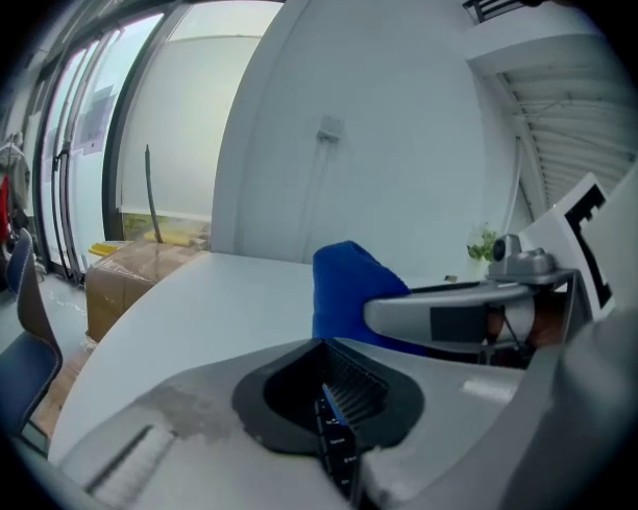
Question: Looking at this photo, is the point at column 364, row 127 farther from the camera than the point at column 325, row 264?
[a] No
[b] Yes
Answer: b

Question: Looking at this photo, is the point at column 297, row 183 farther from the camera than the point at column 314, row 242?
[a] No
[b] Yes
Answer: a

Question: Looking at this photo, is the point at column 431, row 135 farther from the camera than the point at column 228, row 270?
[a] No
[b] Yes
Answer: b

Question: dist the point at column 297, row 183 to the point at column 228, row 270?
[a] 26.6cm
[b] 78.6cm
[c] 54.8cm
[d] 38.2cm
Answer: d

Question: How far from the camera would you say the point at column 234, row 275 is?
[a] 34.3cm
[b] 15.7cm
Answer: a

Question: how far away is the point at column 431, row 135 from the point at column 325, row 264
[a] 93.4cm
[b] 165.0cm
[c] 291.3cm
Answer: a

